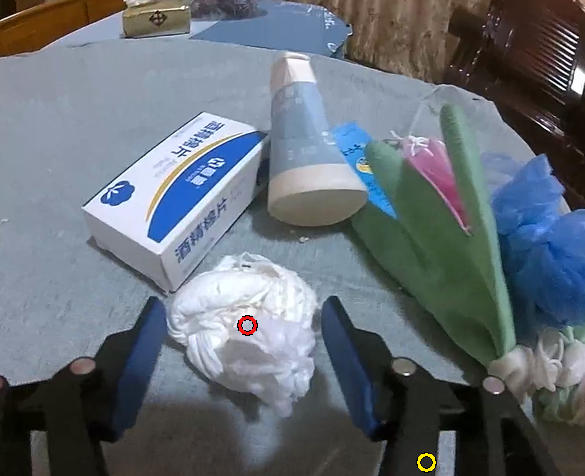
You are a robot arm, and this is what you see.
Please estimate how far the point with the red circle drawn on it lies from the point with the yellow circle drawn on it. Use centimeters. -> approx. 7.4 cm
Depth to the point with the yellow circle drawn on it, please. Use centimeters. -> approx. 5.0 cm
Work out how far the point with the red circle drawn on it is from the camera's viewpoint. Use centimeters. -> approx. 10.8 cm
